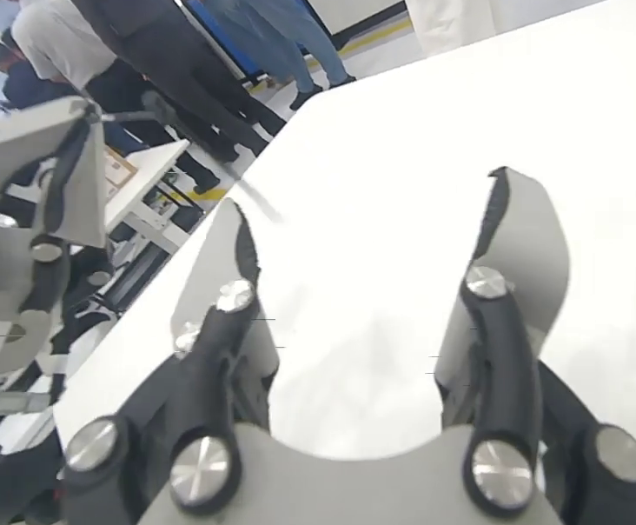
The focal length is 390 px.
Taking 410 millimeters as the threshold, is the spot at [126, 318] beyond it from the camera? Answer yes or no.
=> Yes
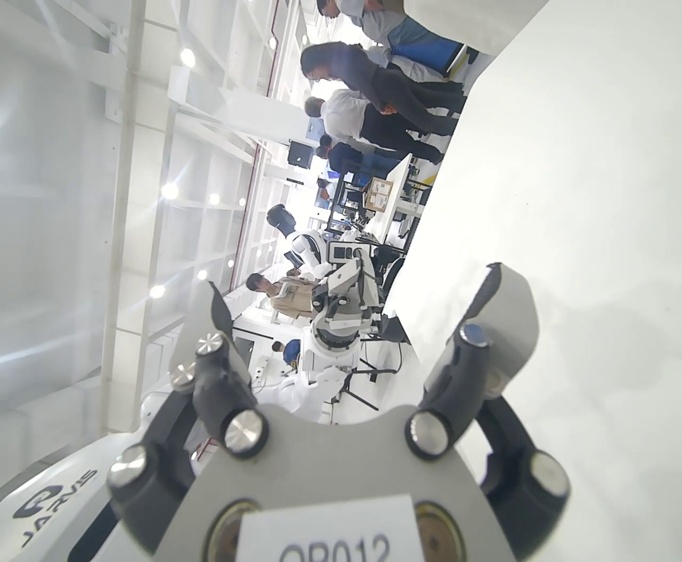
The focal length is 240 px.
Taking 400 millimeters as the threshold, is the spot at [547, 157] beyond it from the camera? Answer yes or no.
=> No
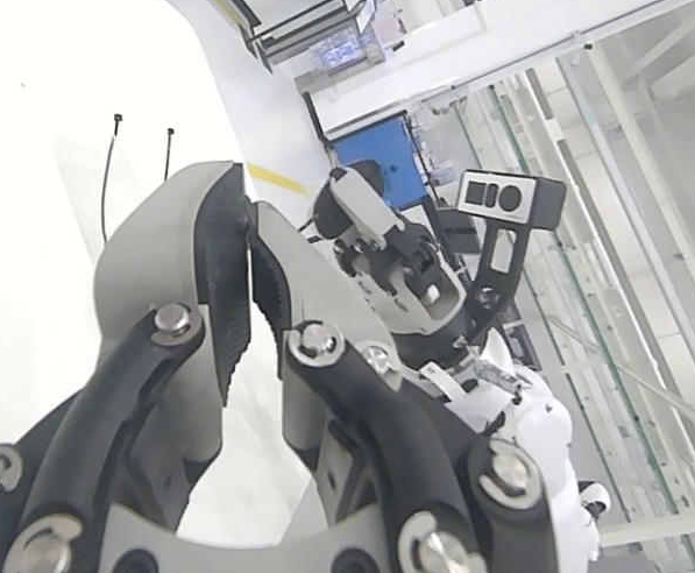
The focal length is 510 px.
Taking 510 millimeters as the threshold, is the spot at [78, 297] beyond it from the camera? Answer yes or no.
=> No
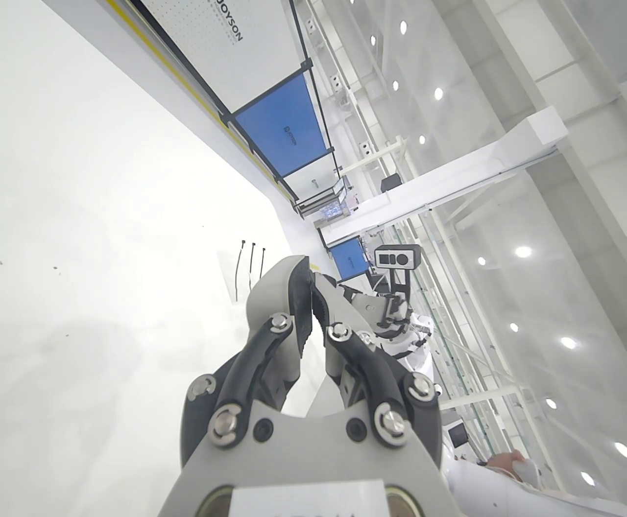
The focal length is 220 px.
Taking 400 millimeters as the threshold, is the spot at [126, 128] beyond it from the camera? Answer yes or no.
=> No
